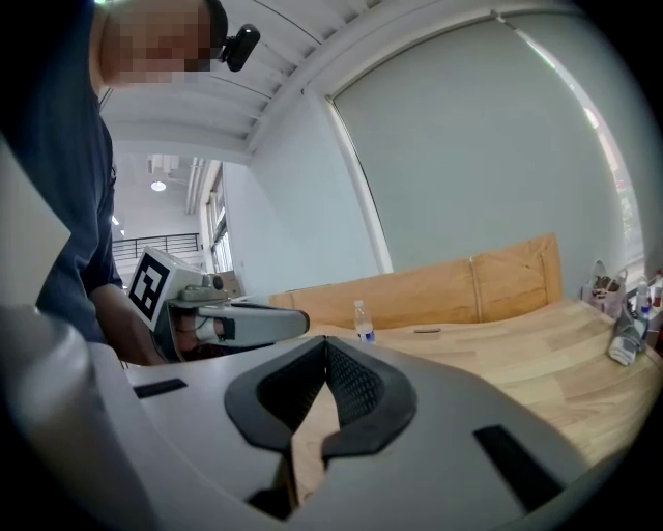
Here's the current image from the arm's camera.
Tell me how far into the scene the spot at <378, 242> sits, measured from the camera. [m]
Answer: 0.95 metres.
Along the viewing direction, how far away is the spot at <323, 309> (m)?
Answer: 1.09 metres.
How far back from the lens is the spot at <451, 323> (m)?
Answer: 0.60 metres.
